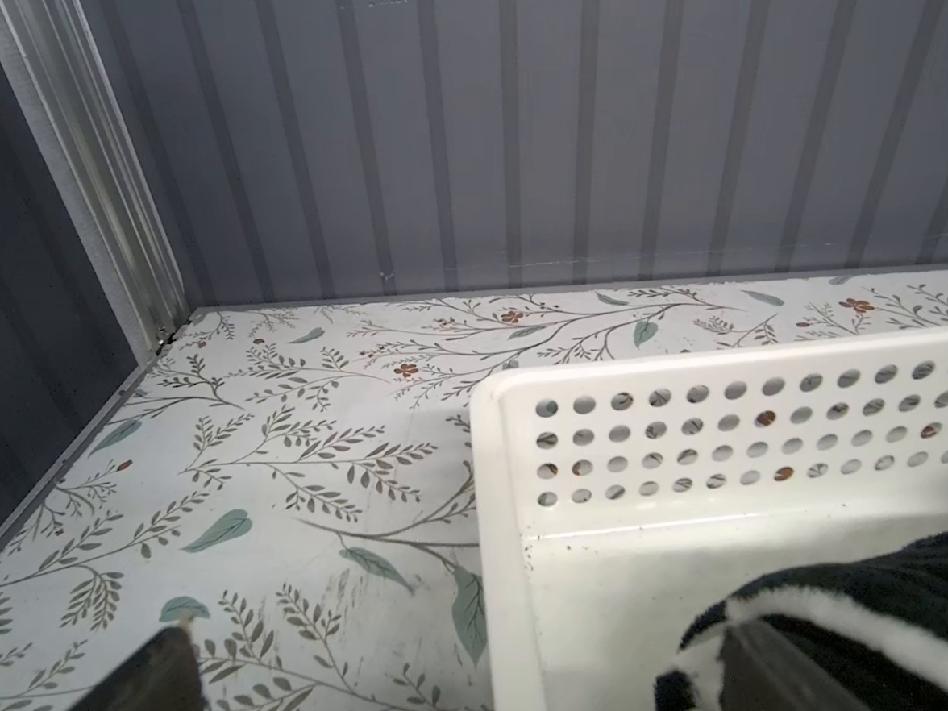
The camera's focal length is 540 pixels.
What lateral offset do the fingertips have to make up to be aligned with the white basket at (667, 477)?
A. left: 3.4 inches
B. right: 3.4 inches
B.
find the forward offset of the white basket at (667, 477) from the fingertips along the approach axis
A. 12.9 inches
B. 4.3 inches
C. 7.4 inches
D. 22.4 inches
B.
